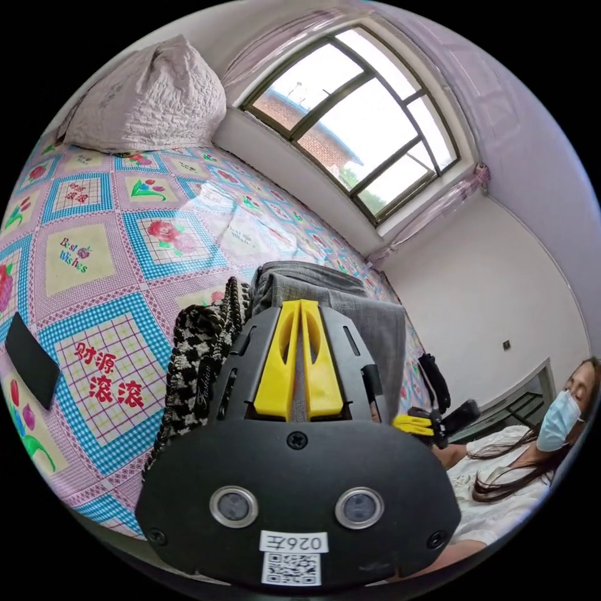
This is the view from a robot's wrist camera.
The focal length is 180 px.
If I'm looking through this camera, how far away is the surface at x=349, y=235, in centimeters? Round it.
202 cm

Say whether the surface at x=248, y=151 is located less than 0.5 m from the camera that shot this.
no

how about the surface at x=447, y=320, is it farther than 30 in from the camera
yes

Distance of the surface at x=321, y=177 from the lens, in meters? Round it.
1.42 m

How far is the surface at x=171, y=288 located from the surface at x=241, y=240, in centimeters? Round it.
30 cm

